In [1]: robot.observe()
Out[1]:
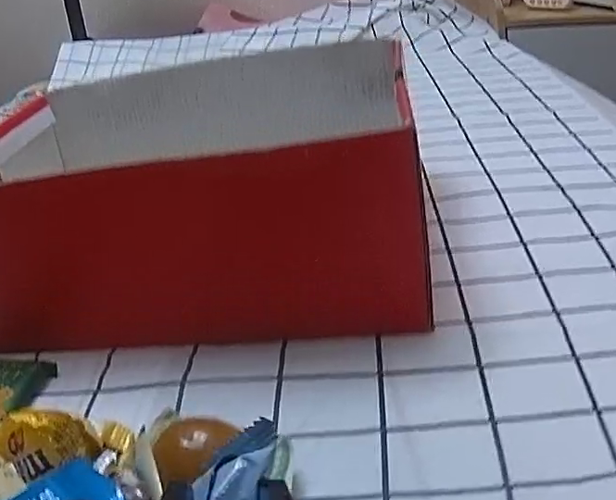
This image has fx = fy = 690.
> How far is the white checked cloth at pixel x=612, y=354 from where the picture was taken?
30.0 centimetres
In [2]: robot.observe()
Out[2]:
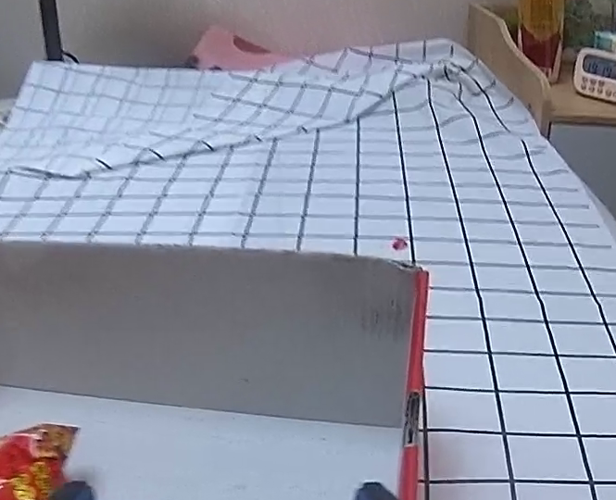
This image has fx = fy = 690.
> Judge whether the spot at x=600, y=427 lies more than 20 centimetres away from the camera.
yes
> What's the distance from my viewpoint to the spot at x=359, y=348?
35.7 centimetres
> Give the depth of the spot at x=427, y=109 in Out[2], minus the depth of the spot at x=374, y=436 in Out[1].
54.0 centimetres
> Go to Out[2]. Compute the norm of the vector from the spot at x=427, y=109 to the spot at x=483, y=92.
8.6 centimetres
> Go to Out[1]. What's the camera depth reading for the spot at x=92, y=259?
32.8 centimetres
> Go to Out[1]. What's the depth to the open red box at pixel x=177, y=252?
32.1 centimetres
